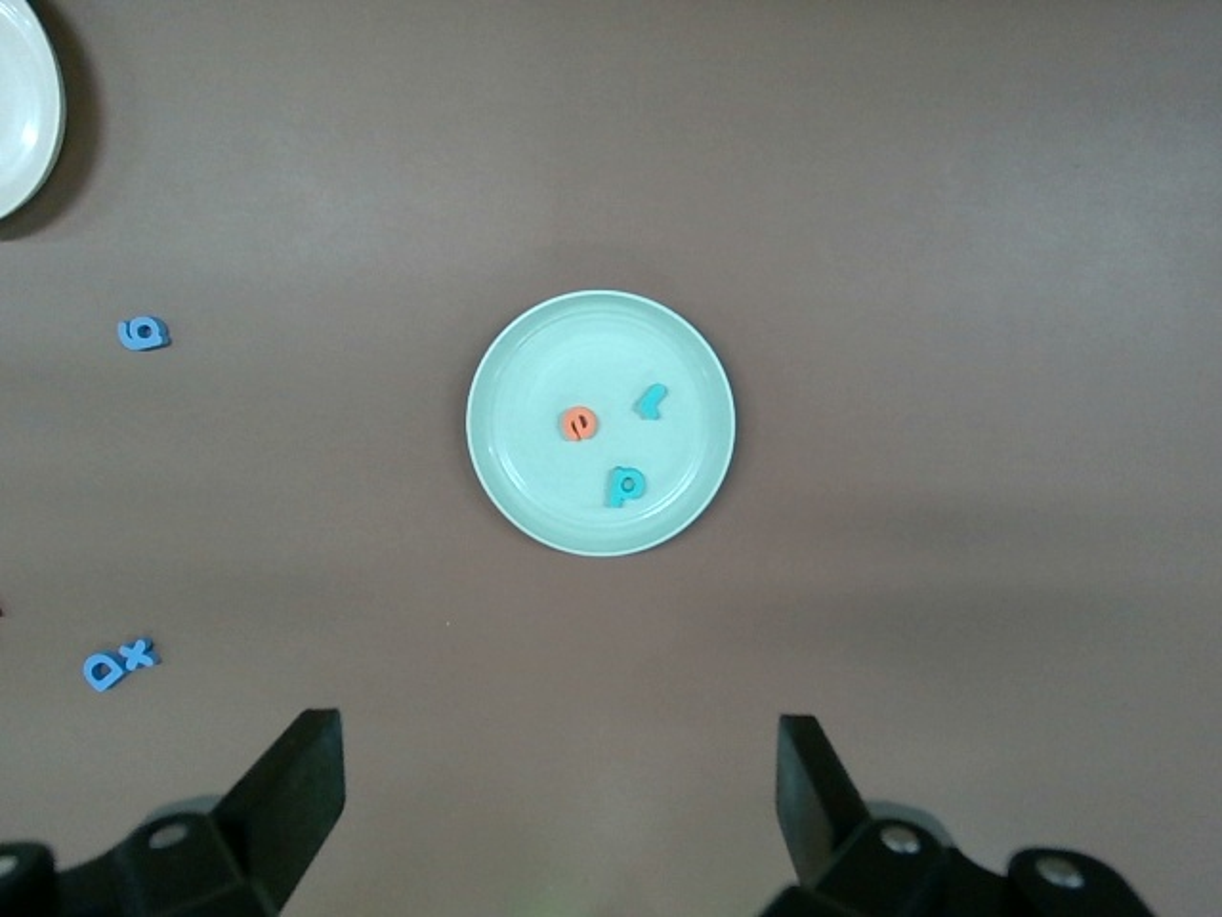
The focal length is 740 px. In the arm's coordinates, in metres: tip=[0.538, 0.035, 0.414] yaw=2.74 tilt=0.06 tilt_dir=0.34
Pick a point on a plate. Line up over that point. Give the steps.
Plate: pixel (600, 405)
Spot straight below the gripper: (620, 455)
Gap right in the image ≈ -0.014 m
Gap up in the image ≈ 0.039 m
Image right, in the arm's axes = (cos(yaw), sin(yaw)) = (cos(2.74), sin(2.74)) = (-0.920, 0.391)
Image up, in the arm's axes = (-sin(yaw), cos(yaw)) = (-0.391, -0.920)
Move = gap right * image right + gap up * image up = -0.014 * (-0.920, 0.391) + 0.039 * (-0.391, -0.920) = (-0.002, -0.041) m
Goal = tip + move = (0.538, 0.035) + (-0.002, -0.041) = (0.536, -0.006) m
Distance to move = sqrt((-0.002)^2 + (-0.041)^2) = 0.041 m
Lined up already (within 0.02 m)? 0.041 >= 0.02, so no
